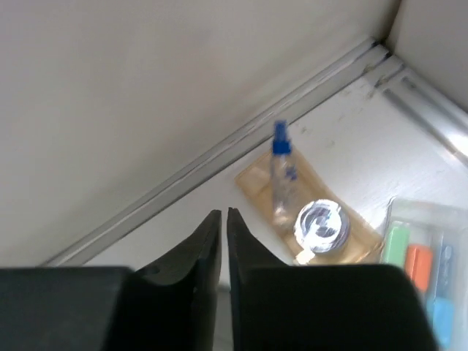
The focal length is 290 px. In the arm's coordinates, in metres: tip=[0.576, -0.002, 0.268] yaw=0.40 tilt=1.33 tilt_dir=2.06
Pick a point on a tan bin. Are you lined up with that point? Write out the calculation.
Tan bin: pixel (252, 186)
Where the gripper would land, going straight down: (296, 270)
Gap right in the picture ≈ -0.050 m
Gap up in the picture ≈ 0.113 m
Picture right, in the arm's axes = (cos(yaw), sin(yaw)) = (cos(0.40), sin(0.40)) = (0.921, 0.389)
Picture up, in the arm's axes = (-sin(yaw), cos(yaw)) = (-0.389, 0.921)
Move = gap right · picture right + gap up · picture up = -0.050 · (0.921, 0.389) + 0.113 · (-0.389, 0.921) = (-0.090, 0.085) m
Target = tip + move = (0.576, -0.002) + (-0.090, 0.085) = (0.486, 0.083) m
Distance to move = √((-0.090)² + 0.085²) = 0.124 m
Lined up (within 0.02 m)? 0.124 ≥ 0.02, so no
